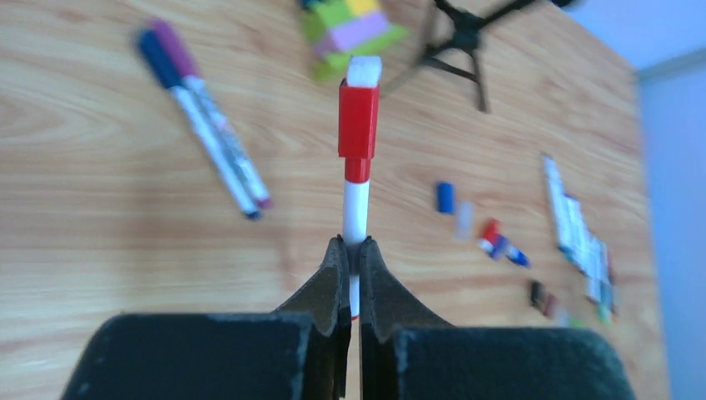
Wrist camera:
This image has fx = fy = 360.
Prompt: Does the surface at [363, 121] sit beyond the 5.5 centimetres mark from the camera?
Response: yep

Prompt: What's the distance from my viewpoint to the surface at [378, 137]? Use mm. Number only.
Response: 345

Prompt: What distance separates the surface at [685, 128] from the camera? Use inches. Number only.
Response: 29.0

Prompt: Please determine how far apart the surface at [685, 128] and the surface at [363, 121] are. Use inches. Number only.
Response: 36.5

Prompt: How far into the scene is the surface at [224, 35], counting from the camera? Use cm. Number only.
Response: 27.1

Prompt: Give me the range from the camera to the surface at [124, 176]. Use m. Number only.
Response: 0.224

